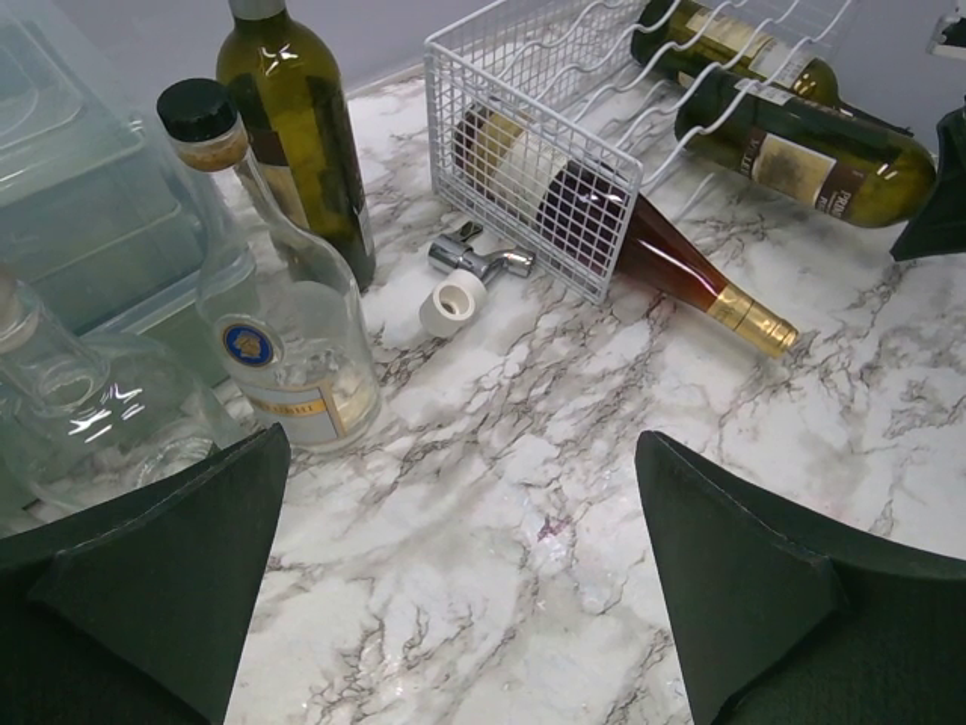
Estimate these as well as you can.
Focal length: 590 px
<question>Loading items starting from the right side of the image, is the gold cap at (735,308) loaded before or after the black cap at (196,109)?</question>
<answer>before</answer>
<question>A person faces the camera. To push the olive-green wine bottle at (279,71) toward the gold cap at (735,308), which way should they slide it, their left or right?</question>
<answer>left</answer>
<question>If a printer prints this photo starting from its top edge, which of the gold cap at (735,308) or the black cap at (196,109) gets printed first?</question>
<answer>the black cap</answer>
<question>Which side of the black cap at (196,109) would you tap to send it away from the middle of the picture, left or right?</question>
<answer>right</answer>
<question>Which thirds line would the olive-green wine bottle at (279,71) have to cross the centre of the frame to reach: left or right?</question>
<answer>right</answer>
